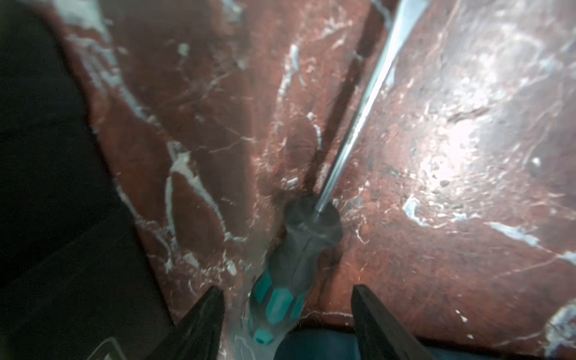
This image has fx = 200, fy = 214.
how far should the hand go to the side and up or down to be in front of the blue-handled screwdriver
Left: 0.3 centimetres, up: 0.1 centimetres.
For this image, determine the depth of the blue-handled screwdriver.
9.5 centimetres.
